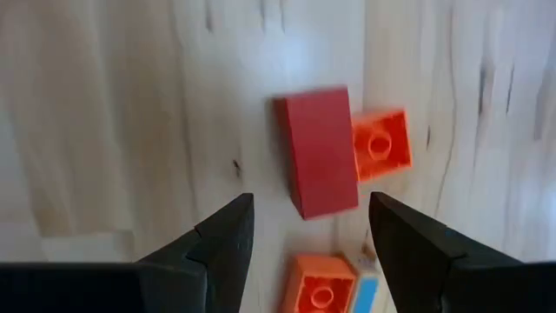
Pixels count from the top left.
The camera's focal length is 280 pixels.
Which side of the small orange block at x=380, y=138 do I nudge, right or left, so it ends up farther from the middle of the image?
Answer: left
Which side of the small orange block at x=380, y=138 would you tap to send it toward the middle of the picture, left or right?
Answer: right
